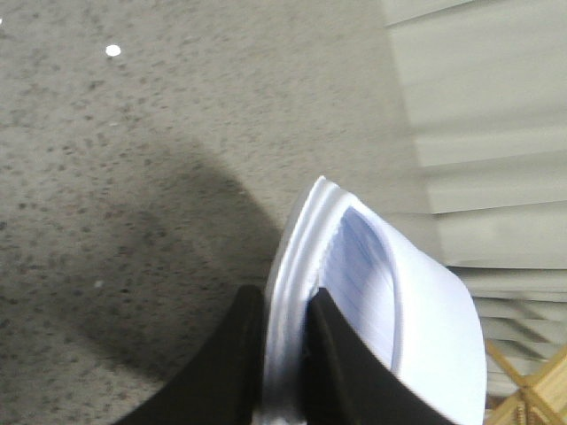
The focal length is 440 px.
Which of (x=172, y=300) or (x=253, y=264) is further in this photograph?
(x=253, y=264)

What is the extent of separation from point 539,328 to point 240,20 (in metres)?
1.17

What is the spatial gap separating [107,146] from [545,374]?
0.97 metres

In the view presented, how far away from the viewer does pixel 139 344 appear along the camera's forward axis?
0.564 ft

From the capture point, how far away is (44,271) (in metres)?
0.14

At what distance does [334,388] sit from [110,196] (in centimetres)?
12.1

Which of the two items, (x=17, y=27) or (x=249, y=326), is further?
(x=17, y=27)

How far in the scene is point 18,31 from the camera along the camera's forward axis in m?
0.14

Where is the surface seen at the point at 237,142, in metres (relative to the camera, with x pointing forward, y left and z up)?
(0.239, 0.025, 0.028)

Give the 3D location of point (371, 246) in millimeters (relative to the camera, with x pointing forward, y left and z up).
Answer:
(142, -28, -17)

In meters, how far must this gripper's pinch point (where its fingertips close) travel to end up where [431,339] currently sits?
0.05

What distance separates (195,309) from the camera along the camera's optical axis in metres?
0.20

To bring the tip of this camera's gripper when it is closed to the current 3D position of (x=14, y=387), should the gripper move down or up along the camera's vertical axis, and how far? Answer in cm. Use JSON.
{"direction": "down", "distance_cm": 2.4}

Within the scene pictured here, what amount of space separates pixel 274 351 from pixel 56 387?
0.09m

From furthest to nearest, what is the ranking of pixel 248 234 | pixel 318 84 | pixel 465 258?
pixel 465 258, pixel 318 84, pixel 248 234

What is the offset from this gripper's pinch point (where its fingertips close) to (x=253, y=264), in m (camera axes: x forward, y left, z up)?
(0.132, 0.017, -0.006)

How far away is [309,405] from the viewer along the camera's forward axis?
0.317ft

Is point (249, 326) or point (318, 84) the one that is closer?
point (249, 326)

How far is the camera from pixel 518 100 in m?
0.59

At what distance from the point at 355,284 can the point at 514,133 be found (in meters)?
0.58

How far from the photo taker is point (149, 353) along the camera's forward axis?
17.6cm

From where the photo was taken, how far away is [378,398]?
68 mm

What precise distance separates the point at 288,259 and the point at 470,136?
61.9 centimetres

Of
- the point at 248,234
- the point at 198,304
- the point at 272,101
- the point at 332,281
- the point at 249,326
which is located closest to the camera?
the point at 249,326

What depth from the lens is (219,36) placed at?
8.94 inches

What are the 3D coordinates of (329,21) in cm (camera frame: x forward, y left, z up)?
(36.5, -3.8, 14.4)

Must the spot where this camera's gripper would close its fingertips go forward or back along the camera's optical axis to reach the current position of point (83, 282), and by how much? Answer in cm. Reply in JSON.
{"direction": "forward", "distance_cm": 3.5}
